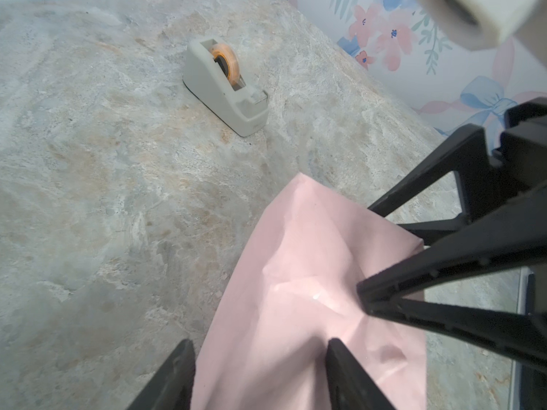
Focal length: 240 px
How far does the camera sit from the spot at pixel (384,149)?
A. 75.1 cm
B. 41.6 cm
B
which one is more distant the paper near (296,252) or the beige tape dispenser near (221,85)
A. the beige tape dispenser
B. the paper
A
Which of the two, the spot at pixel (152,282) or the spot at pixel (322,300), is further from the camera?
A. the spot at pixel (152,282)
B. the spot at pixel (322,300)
A
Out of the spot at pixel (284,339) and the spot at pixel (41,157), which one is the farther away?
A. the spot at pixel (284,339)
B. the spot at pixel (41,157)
B
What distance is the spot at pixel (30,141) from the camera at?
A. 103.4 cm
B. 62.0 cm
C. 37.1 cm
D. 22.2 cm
D
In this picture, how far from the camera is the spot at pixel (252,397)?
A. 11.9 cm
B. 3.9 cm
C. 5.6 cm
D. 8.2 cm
D
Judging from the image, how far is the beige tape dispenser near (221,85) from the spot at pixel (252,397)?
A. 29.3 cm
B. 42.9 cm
A
